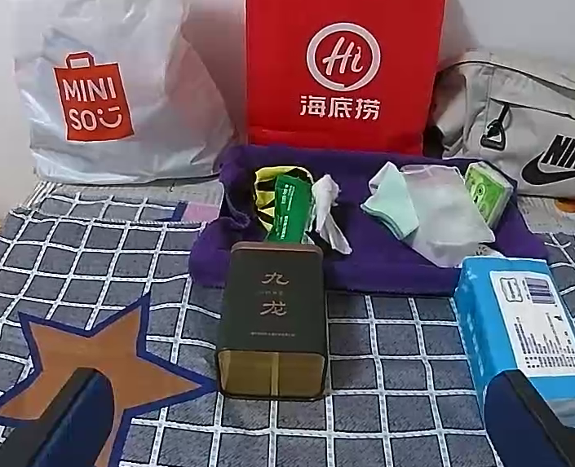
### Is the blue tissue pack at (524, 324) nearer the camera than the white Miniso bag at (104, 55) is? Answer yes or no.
yes

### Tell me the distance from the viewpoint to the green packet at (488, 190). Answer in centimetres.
~51.4 cm

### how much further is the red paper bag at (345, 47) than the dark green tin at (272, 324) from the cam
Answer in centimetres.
~18.7 cm

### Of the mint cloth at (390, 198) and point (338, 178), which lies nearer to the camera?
the mint cloth at (390, 198)

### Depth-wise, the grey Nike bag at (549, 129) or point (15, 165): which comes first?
the grey Nike bag at (549, 129)

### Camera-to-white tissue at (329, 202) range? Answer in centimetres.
~51.2 cm

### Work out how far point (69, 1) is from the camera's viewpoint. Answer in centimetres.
~43.1 cm

